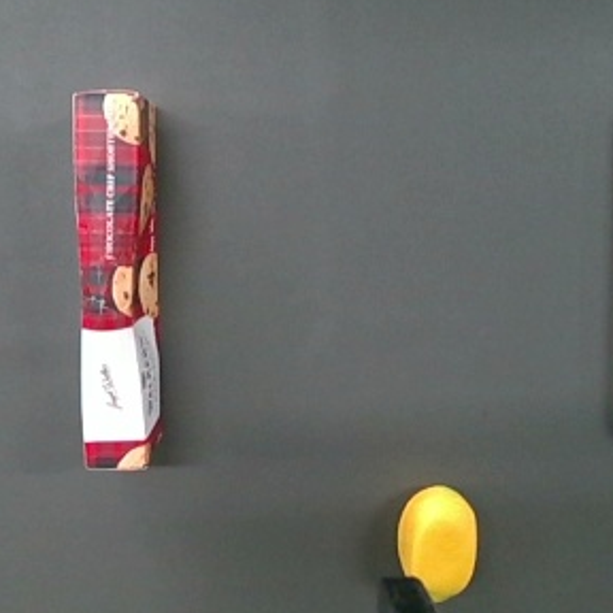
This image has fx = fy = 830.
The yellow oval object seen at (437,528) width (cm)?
5.2

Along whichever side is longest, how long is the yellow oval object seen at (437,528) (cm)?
7.8

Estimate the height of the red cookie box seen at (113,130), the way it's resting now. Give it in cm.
8.7

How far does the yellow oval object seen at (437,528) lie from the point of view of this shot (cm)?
56.5

